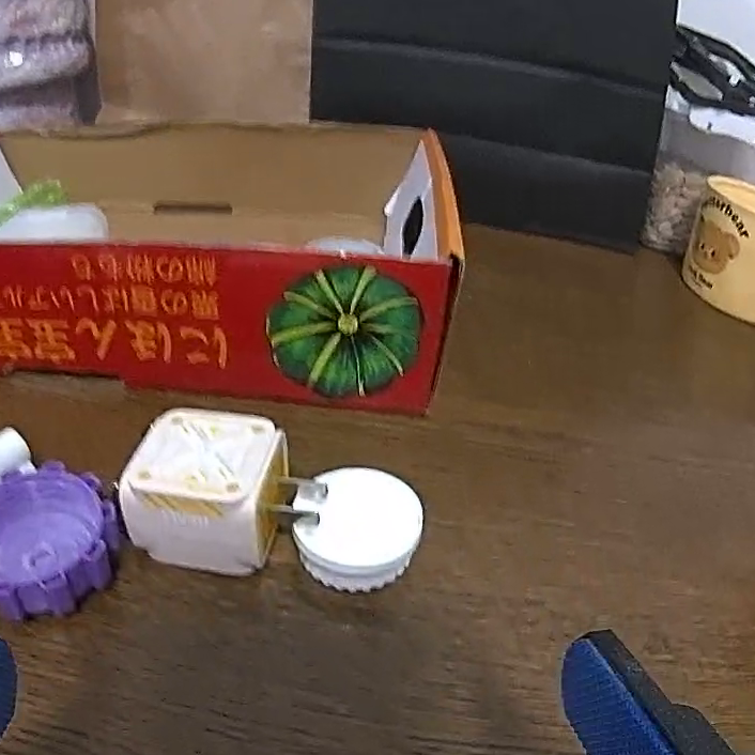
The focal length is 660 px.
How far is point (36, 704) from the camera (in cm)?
16.2
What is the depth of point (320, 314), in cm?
23.9
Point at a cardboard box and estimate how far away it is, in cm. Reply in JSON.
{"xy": [207, 292], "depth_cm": 23.9}
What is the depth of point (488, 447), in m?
0.25
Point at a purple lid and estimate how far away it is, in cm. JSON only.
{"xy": [35, 543], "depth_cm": 19.2}
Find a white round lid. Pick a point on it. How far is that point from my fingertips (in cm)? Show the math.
Where the fingertips would meet: at (296, 621), depth ~ 12.9 cm
White round lid: at (363, 538), depth ~ 19.0 cm
Ahead = object depth - fingertip depth = 19.0 - 12.9 = 6.1 cm
Right of the fingertips ~ 2.0 cm
Down from the fingertips ~ -0.8 cm
Total distance = sqrt(ahead**2 + right**2 + down**2) = sqrt(6.1**2 + 2.0**2 + (-0.8)**2) = 6.5 cm
